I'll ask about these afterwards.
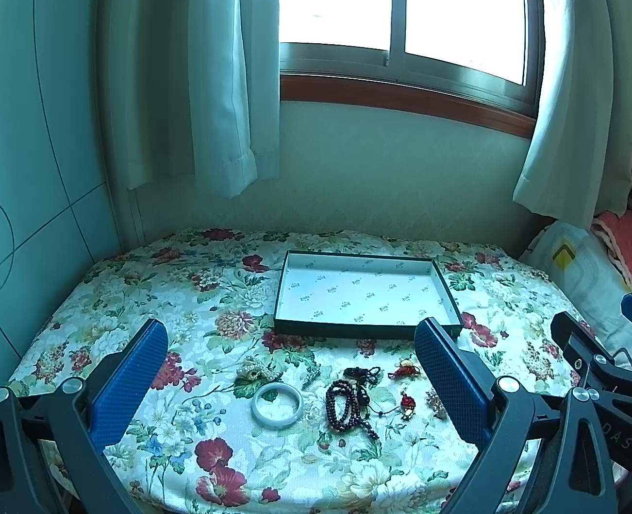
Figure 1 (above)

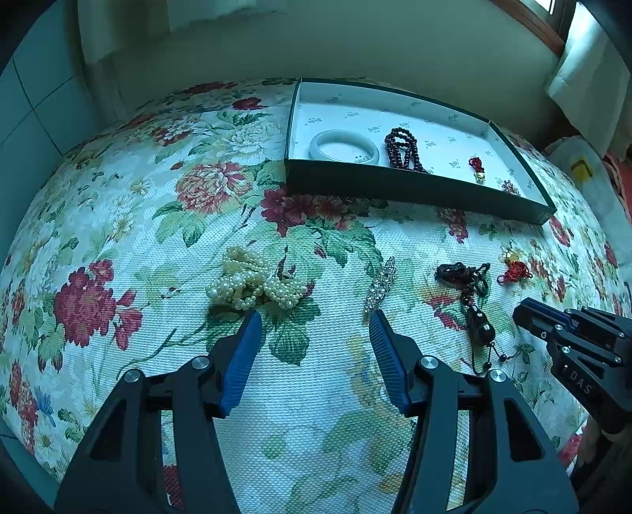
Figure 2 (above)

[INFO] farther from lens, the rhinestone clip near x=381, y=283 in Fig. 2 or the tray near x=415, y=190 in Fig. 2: the tray
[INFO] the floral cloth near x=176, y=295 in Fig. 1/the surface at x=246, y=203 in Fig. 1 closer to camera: the floral cloth near x=176, y=295 in Fig. 1
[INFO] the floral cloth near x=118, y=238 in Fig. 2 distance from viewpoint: 16.2cm
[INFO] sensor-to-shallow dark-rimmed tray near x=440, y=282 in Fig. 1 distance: 59.6cm
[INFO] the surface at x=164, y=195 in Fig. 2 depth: 18.9cm
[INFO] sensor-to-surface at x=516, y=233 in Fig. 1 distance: 91.6cm
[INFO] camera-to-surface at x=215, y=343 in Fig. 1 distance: 45.9cm
